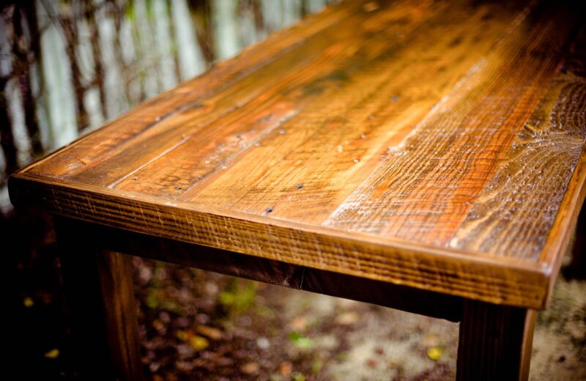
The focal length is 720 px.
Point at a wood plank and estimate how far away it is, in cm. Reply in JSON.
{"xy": [294, 243], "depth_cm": 112.5}
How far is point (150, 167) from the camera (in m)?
1.356
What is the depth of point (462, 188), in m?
1.196
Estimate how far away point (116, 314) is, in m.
1.499
